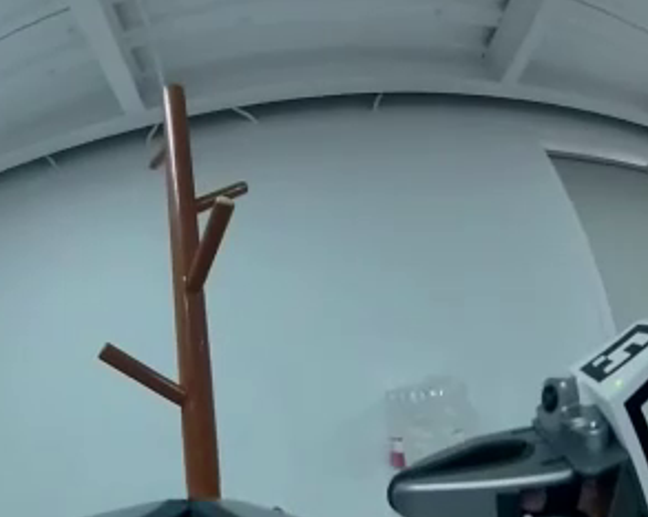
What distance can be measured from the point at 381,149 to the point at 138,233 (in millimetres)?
1250

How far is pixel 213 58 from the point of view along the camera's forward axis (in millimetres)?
1553

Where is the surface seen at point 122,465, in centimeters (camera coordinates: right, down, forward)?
(-70.8, 77.5, 92.5)

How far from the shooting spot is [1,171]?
1.324 meters

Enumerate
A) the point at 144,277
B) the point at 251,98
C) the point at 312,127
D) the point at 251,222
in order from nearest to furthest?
the point at 144,277, the point at 251,222, the point at 251,98, the point at 312,127

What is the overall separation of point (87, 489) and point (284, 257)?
126.3cm

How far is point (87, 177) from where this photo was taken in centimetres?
148.2

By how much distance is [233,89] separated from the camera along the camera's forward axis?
1.578m

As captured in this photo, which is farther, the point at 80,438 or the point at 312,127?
the point at 312,127

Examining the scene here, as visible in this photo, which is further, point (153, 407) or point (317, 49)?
point (317, 49)

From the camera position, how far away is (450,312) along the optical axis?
4.689 ft

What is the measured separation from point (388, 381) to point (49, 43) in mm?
2043

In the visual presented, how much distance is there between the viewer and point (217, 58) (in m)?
1.563

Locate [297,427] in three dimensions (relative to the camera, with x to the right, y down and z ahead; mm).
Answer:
(-63, 598, 1119)

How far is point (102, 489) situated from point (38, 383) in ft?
1.838

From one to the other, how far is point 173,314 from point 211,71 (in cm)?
124.0

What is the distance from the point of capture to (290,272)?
1391mm

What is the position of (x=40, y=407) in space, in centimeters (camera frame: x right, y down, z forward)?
(-113.9, 59.5, 93.8)

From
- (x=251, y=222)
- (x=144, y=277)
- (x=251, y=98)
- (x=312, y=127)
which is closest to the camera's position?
(x=144, y=277)

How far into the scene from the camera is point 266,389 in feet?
3.805

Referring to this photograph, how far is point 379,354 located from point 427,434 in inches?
14.10

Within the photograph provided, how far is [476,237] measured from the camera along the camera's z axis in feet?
5.346

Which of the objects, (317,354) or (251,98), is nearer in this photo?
(317,354)
